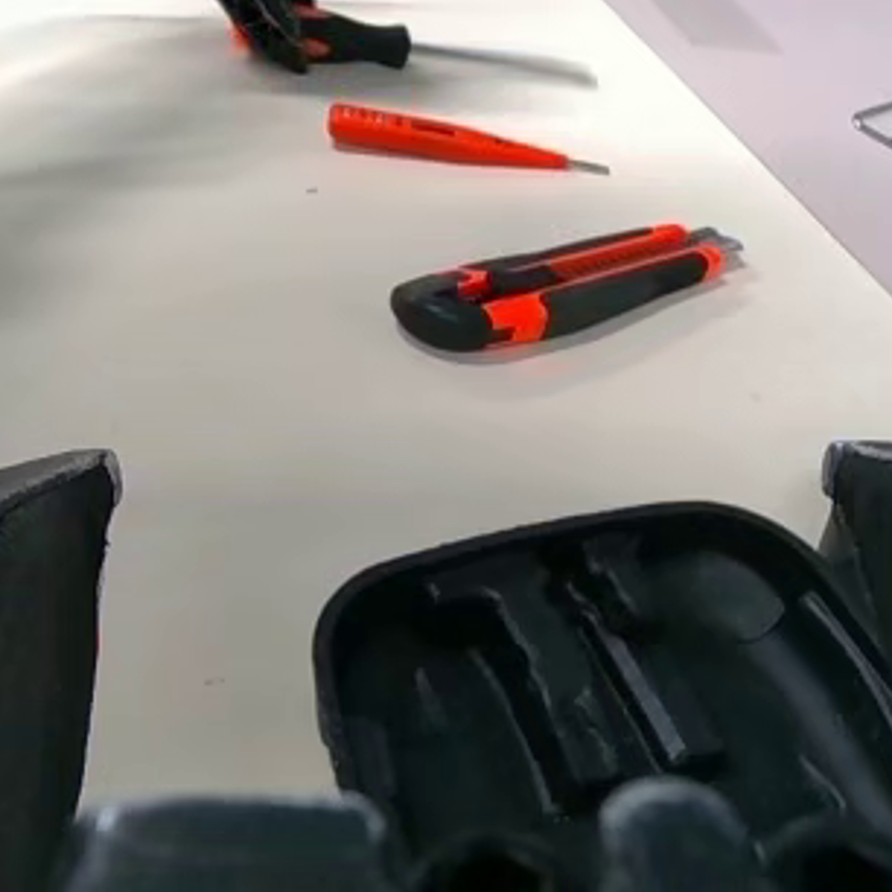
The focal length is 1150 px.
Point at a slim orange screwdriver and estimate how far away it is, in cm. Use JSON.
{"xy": [368, 129], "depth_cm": 49.3}
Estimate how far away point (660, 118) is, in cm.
57.0
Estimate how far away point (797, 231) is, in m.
0.497
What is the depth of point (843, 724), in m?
0.271
